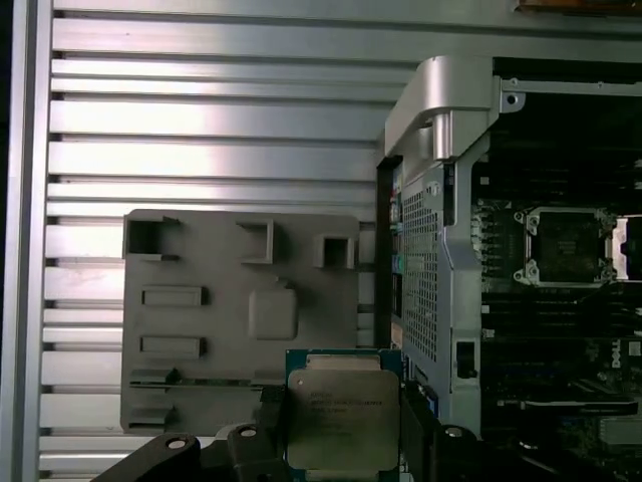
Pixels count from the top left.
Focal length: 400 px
the point at (295, 100) depth value = 39 cm.
distance from the point at (514, 67) to the point at (579, 150) = 20 cm.
the point at (506, 73) camera distance = 22 cm.
Euclidean distance the point at (528, 358) to the point at (132, 69) = 47 cm.
range to the point at (514, 67) = 22 cm.
